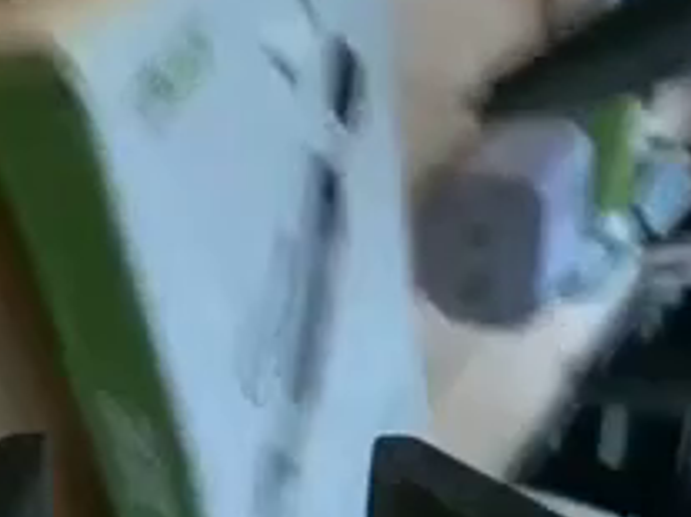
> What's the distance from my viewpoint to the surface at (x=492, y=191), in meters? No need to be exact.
0.27
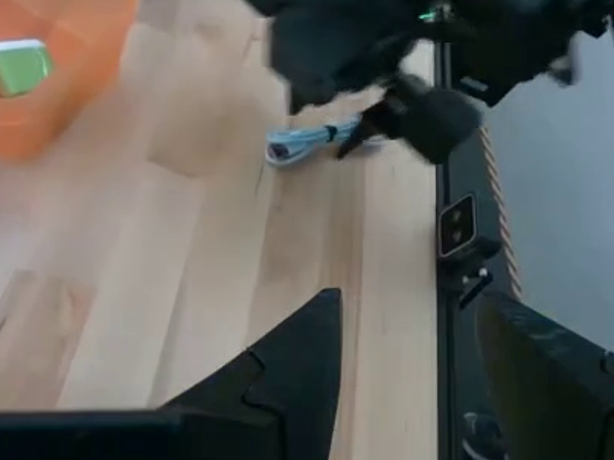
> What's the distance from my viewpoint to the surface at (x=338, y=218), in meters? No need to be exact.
0.38
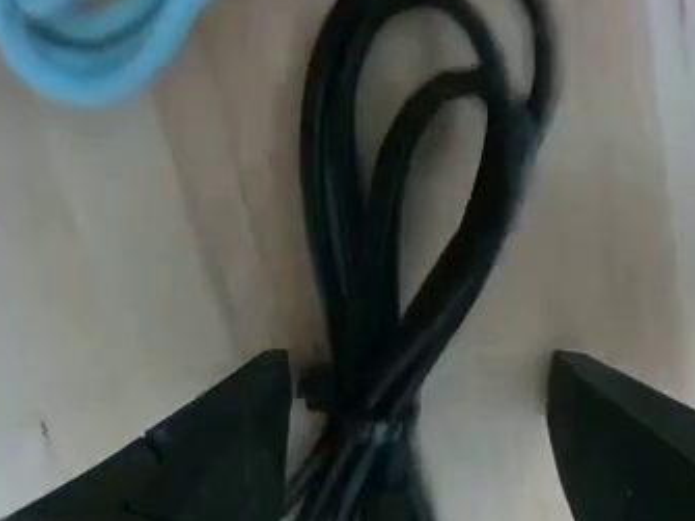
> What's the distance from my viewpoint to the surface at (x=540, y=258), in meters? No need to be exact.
0.10
